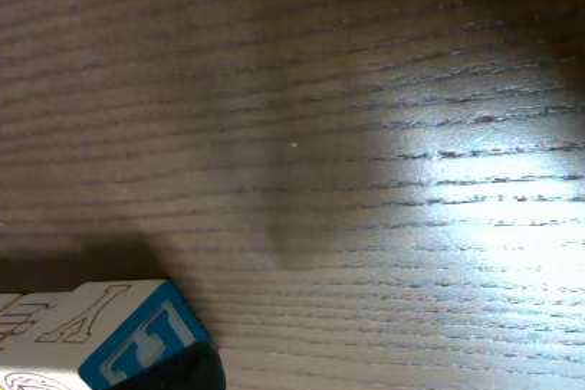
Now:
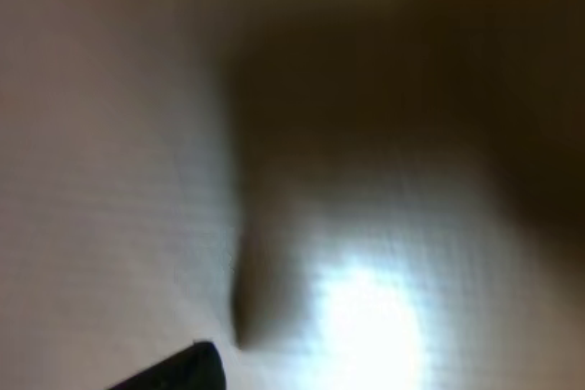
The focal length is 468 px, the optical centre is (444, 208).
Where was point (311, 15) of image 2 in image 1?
out of view
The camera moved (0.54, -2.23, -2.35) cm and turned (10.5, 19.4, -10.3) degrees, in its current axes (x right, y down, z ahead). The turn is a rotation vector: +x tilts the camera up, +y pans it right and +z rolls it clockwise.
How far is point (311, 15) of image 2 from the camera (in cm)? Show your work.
Same point in image 1: out of view, so can't triangulate
Depth by eye ≈ 8.3 cm
